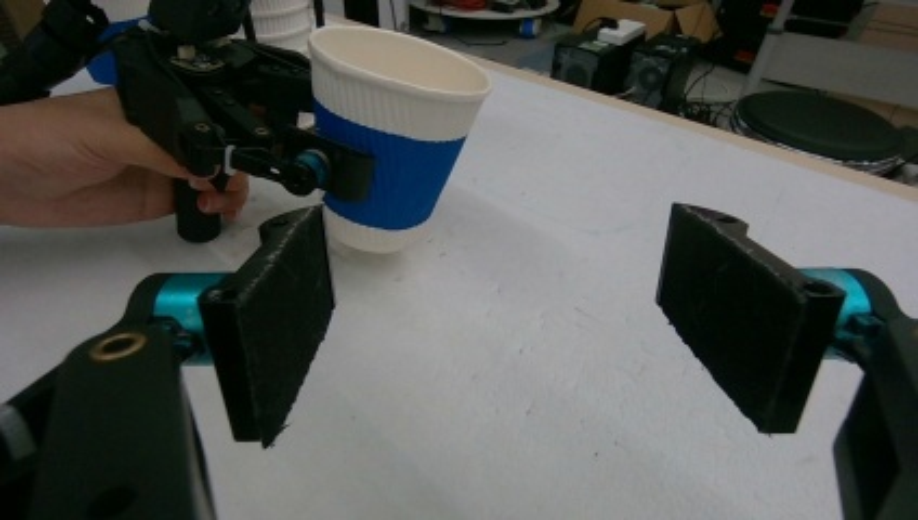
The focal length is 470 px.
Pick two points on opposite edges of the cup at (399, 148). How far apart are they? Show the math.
True size ≈ 6.6 cm
Edges: (315, 111), (449, 170)
Apparent size = √((449 − 315)² + (170 − 111)²) = 146 px
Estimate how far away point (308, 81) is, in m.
0.26
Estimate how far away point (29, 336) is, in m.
0.23
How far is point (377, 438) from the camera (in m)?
0.19
